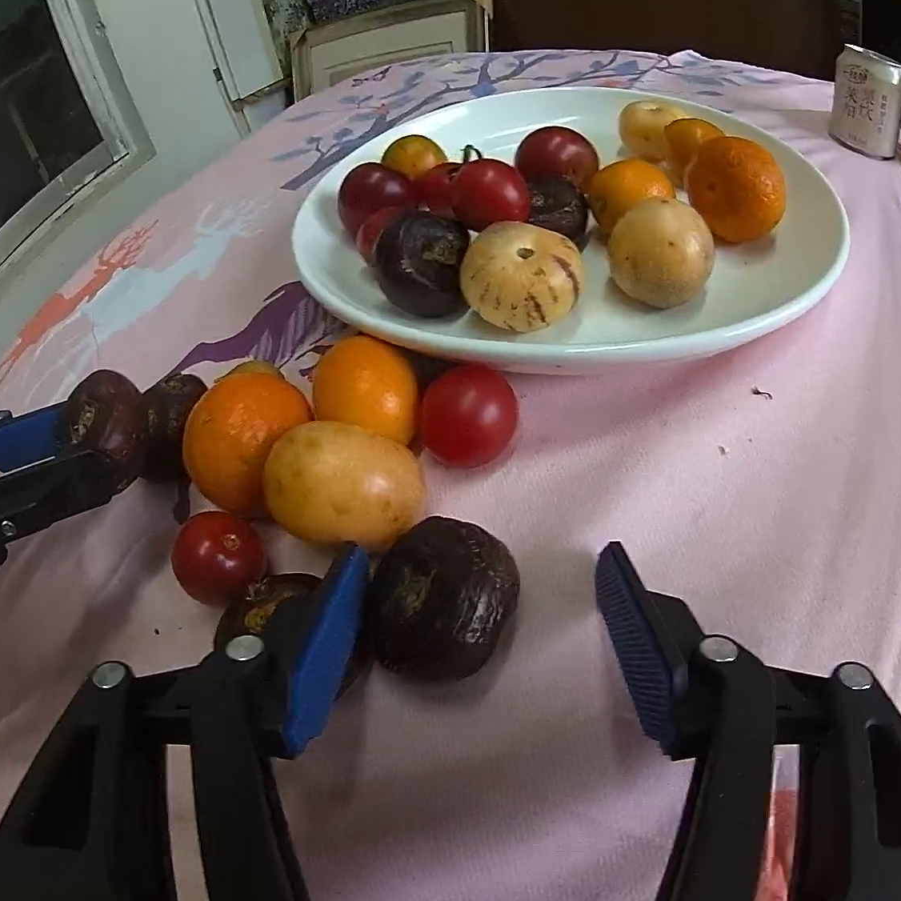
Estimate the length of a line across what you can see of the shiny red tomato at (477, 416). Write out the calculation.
Actual size ~ 2.8 cm
Endpoints: (420, 416), (517, 416)
Size in the image = 517 - 420 = 97 px
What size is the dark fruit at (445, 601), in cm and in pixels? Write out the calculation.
Actual size ~ 3.3 cm
Endpoints: (372, 577), (505, 621)
Size in the image = sqrt((505 - 372)**2 + (621 - 577)**2) = 140 px
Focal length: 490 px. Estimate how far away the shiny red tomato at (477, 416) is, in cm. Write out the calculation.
Distance = focal length * actual size / size in the image = 490 * 2.8 / 97 = 14.1 cm
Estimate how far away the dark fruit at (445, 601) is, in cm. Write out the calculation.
Distance = focal length * actual size / size in the image = 490 * 3.3 / 140 = 11.6 cm
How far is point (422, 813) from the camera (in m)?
0.09
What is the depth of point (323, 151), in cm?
36.2
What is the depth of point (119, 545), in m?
0.15
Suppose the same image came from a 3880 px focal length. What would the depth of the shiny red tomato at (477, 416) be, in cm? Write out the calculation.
Distance = focal length * actual size / size in the image = 3880 * 2.8 / 97 = 112.0 cm
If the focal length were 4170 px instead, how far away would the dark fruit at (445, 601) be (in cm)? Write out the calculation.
Distance = focal length * actual size / size in the image = 4170 * 3.3 / 140 = 98.3 cm
